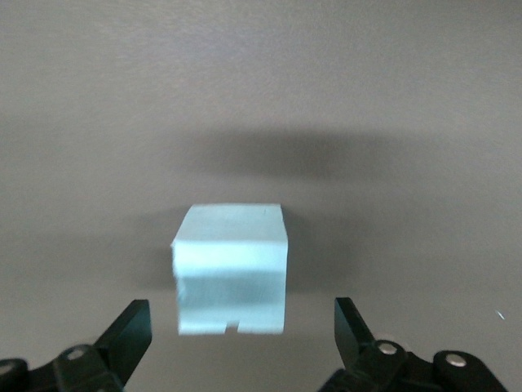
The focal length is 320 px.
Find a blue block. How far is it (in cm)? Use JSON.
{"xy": [232, 265], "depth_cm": 15.9}
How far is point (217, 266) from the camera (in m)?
0.159
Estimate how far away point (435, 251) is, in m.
0.234
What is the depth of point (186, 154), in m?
0.202
